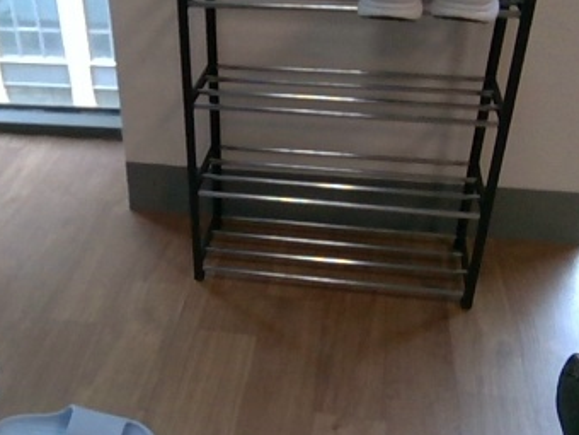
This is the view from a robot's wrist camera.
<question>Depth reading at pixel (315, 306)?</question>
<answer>about 110.5 cm</answer>
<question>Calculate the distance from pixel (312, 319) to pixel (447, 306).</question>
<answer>about 22.3 cm</answer>
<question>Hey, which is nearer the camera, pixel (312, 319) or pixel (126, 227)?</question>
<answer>pixel (312, 319)</answer>
